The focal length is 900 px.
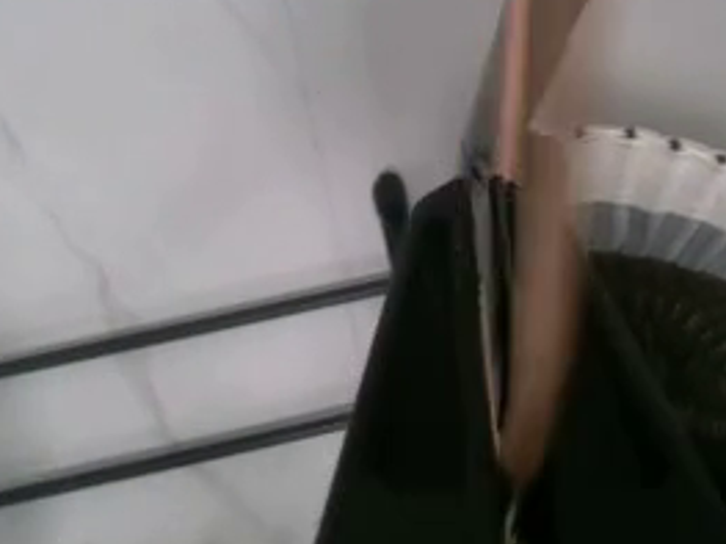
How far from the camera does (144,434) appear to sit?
105.8 centimetres

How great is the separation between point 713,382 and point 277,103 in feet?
2.020

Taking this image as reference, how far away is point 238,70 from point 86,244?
0.283 m

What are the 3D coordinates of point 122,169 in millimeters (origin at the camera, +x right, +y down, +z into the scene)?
(-293, -127, 1103)

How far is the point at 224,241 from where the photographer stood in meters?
1.089

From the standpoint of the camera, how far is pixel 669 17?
1126 mm

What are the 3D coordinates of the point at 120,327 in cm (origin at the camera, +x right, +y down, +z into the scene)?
(-28.7, 6.4, 107.6)

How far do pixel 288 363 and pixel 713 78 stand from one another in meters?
0.645

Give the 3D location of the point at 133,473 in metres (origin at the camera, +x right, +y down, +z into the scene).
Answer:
(-0.263, 0.231, 1.051)

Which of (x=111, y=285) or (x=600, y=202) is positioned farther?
(x=111, y=285)

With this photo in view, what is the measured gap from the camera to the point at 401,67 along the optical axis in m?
1.119

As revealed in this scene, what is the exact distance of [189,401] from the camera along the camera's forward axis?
41.84 inches

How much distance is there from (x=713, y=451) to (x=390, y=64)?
597 mm

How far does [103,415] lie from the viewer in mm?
1062

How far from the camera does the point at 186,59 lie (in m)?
1.122

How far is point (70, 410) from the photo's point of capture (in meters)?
1.064

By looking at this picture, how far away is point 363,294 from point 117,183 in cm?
33.0

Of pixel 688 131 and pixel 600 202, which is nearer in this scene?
pixel 600 202

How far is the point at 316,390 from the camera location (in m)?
1.061

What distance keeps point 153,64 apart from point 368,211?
329 mm
